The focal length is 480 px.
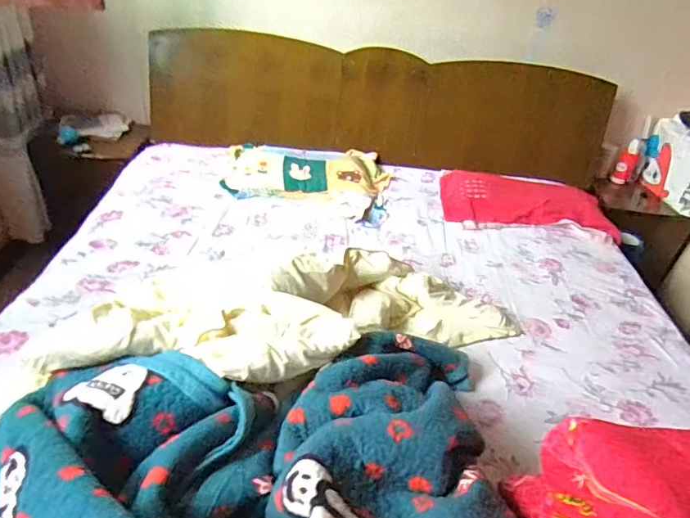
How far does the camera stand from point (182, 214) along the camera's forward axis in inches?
58.59

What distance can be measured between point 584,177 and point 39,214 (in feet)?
6.930

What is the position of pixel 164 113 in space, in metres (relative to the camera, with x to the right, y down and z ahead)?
(-0.685, -0.554, 1.820)

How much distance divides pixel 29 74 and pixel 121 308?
4.163 feet

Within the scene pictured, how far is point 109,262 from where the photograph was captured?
4.207 feet

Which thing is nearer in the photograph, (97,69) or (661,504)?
(661,504)

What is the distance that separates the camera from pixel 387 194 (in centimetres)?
170.7

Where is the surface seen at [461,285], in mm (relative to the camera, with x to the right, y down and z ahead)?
(333, 75, 1379)

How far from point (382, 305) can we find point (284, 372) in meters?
0.329

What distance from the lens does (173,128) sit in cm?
183.1

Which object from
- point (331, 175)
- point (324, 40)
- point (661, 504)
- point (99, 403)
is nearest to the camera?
point (661, 504)

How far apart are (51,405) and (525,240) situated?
1.378 metres

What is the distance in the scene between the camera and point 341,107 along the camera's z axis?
183.4 centimetres

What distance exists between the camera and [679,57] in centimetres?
179.0

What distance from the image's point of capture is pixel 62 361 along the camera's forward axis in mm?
847

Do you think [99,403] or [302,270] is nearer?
[99,403]

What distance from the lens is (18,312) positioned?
1097 mm

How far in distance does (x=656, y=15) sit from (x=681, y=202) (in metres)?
0.679

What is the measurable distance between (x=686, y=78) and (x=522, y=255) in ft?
3.318

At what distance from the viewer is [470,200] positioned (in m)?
1.699

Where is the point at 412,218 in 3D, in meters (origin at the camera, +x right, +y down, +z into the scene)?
(0.227, -0.138, 1.628)

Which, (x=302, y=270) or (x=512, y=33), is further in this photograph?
(x=512, y=33)

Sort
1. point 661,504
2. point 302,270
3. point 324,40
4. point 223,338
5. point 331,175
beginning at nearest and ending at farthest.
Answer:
point 661,504
point 223,338
point 302,270
point 331,175
point 324,40
